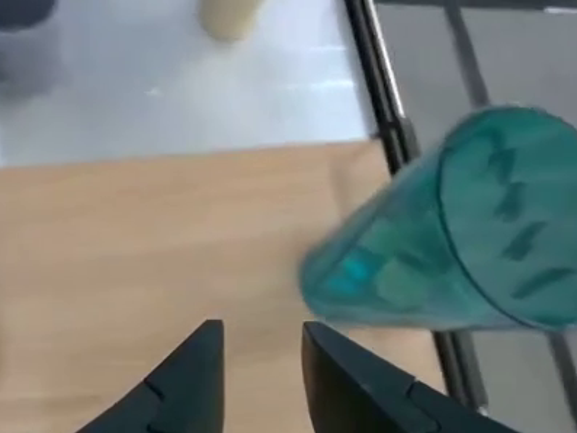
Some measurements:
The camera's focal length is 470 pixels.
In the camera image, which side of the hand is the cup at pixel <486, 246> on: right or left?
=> right
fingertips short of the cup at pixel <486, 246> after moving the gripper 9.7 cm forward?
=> yes
